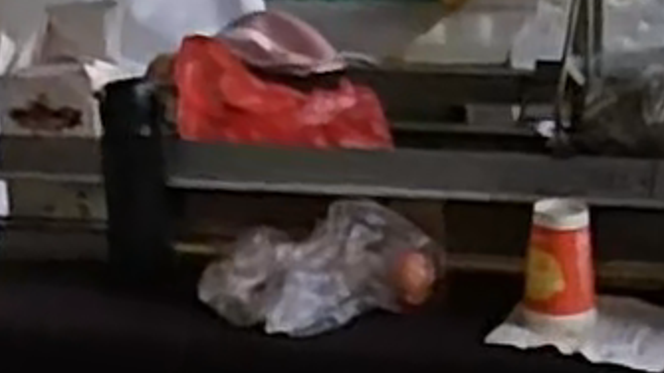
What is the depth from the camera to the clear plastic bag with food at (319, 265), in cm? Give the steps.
Opposite edges: (201, 302), (429, 237)
Actual size parallel to the image plane ≈ 22.5 cm
Apparent size = √((429 − 201)² + (302 − 237)²) = 237 px
Focal length ≈ 1420 px
Depth = focal length × actual size ÷ apparent size = 1420 × 22.5 ÷ 237 = 134.8 cm
